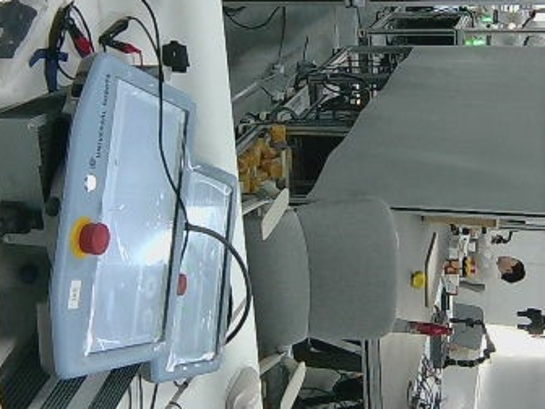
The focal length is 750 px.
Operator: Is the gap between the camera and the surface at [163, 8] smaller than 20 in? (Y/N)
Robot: N
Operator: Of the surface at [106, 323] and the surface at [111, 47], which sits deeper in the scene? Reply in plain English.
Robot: The surface at [111, 47] lies farther out.
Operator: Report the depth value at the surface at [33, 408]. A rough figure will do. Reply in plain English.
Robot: Around 29 in.
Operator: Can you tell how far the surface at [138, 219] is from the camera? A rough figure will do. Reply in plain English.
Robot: The surface at [138, 219] sits about 31 in away.
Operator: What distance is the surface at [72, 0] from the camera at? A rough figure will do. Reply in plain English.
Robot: 32 in or so.
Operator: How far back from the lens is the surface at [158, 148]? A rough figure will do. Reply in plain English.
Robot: Maybe 33 in.
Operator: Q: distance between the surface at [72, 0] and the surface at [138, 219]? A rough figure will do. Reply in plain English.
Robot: They're about 10 in apart.
